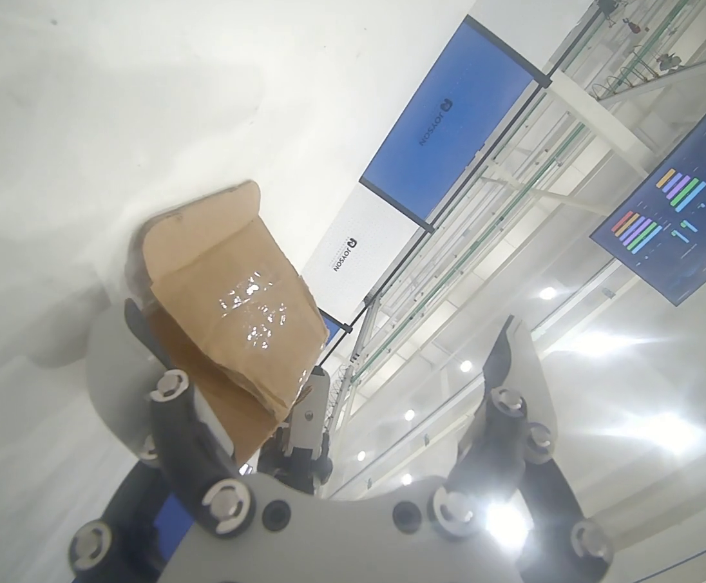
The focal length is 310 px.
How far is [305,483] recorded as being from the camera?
0.599 feet

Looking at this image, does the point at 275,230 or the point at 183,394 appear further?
the point at 275,230

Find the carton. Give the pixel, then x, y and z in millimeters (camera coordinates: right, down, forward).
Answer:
[235,298], at (-50, 3, 129)

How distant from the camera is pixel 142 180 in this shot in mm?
88

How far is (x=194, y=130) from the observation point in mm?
96

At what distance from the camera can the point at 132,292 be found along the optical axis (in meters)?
0.115

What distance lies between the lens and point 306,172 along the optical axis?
9.47 inches

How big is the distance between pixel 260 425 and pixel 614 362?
5.053 metres

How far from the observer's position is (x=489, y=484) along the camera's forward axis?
67 millimetres

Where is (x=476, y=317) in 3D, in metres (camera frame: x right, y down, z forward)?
(2.178, 0.467, 5.480)

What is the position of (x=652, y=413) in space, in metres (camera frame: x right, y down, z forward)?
(3.693, 1.491, 3.587)

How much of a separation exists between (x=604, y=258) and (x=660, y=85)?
2195mm

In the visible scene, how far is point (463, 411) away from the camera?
485.3 cm

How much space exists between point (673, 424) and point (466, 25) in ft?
15.680

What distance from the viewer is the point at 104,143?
69 mm

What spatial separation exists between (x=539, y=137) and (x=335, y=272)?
4029 mm

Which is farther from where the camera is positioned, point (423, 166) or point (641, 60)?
point (641, 60)

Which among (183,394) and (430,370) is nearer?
(183,394)
